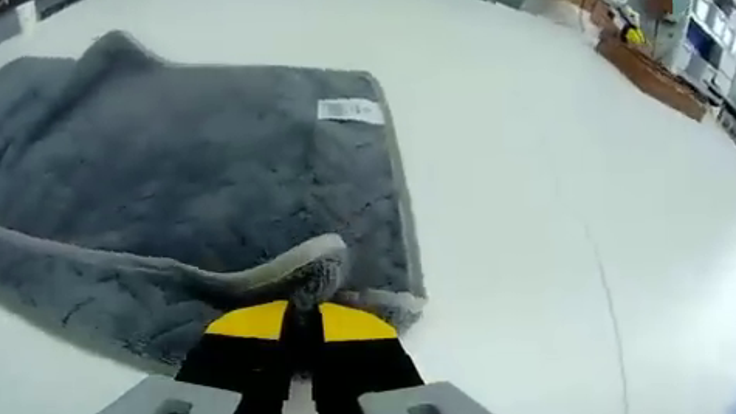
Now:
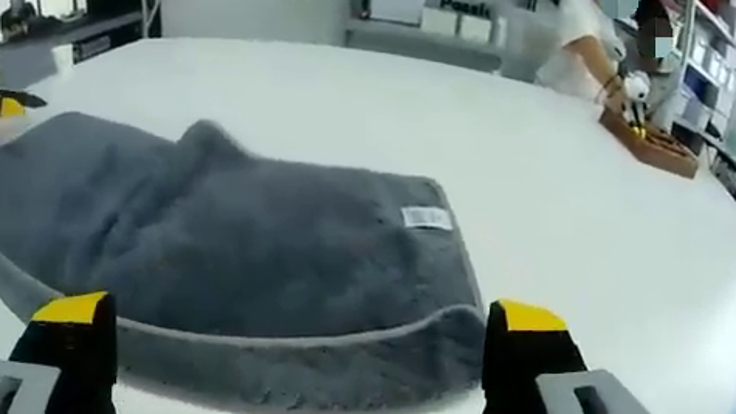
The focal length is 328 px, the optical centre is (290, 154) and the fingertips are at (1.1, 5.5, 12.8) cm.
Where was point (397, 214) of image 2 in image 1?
[310, 107]
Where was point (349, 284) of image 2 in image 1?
[222, 188]
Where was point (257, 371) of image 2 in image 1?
[72, 289]
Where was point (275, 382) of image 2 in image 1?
[86, 306]
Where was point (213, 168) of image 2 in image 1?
[113, 76]
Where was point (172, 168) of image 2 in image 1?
[71, 80]
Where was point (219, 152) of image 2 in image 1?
[125, 61]
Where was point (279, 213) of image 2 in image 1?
[167, 113]
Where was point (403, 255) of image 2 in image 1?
[303, 151]
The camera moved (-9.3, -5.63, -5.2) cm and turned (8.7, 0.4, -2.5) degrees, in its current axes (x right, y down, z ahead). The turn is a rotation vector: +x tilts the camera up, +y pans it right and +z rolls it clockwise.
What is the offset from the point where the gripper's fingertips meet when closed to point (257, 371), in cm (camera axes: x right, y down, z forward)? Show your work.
Same point in image 1: (72, 289)
Lens distortion: too large to triangulate
Depth ≈ 17.7 cm
Right of the camera ≈ -2.1 cm
Down from the camera ≈ 13.9 cm
From the fingertips = (right, down, depth) − fingertips = (-2.1, 13.9, 17.7) − (1.1, 5.5, 12.8) = (-3.2, 8.4, 4.9) cm
Between the fingers? no
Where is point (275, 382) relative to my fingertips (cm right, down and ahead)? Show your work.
Same point in image 1: (86, 306)
Lens distortion: too large to triangulate
Depth ≈ 17.1 cm
Right of the camera ≈ -1.0 cm
Down from the camera ≈ 14.4 cm
From the fingertips = (right, down, depth) − fingertips = (-1.0, 14.4, 17.1) − (1.1, 5.5, 12.8) = (-2.1, 8.9, 4.3) cm
Between the fingers? no
